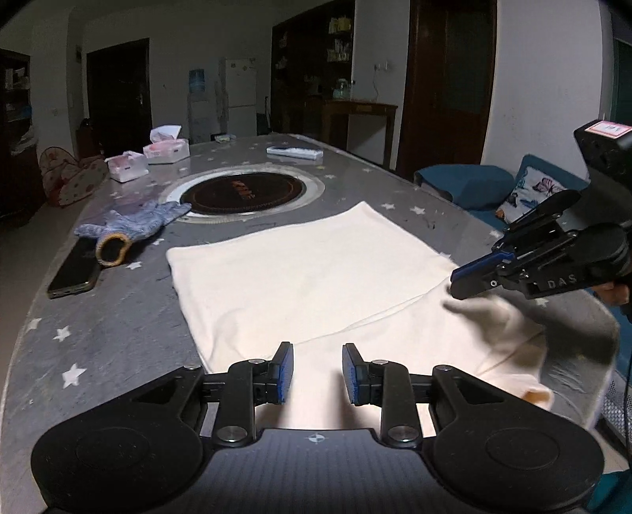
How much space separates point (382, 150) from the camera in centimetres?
263.9

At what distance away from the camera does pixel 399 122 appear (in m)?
2.318

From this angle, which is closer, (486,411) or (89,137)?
(486,411)

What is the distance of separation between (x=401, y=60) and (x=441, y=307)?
8.808 ft

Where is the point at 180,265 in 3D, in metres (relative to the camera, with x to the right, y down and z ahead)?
(-0.145, -0.013, 0.286)

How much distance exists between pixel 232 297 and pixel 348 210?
23.1 cm

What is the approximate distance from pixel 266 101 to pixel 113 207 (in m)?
4.665

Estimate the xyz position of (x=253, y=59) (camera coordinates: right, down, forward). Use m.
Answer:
(-0.987, -3.343, 3.502)

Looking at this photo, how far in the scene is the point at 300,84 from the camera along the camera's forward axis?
358.4 cm

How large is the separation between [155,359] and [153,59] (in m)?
5.053

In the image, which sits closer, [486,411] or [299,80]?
[486,411]

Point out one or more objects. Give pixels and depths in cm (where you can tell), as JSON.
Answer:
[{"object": "round dark burner plate", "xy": [245, 194], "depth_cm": 50.9}, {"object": "dark phone", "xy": [75, 269], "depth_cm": 28.1}, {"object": "grey star-patterned table", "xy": [119, 316], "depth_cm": 23.7}, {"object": "white remote", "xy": [292, 152], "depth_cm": 71.9}, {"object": "cream garment", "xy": [316, 273], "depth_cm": 29.6}, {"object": "blue knitted glove", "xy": [134, 225]}]

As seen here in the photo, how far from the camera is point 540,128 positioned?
1.244 m

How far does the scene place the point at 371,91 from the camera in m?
2.462

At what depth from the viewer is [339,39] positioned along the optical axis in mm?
2596

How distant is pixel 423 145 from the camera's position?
233.5 centimetres

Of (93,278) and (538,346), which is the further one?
(93,278)

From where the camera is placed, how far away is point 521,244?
203mm
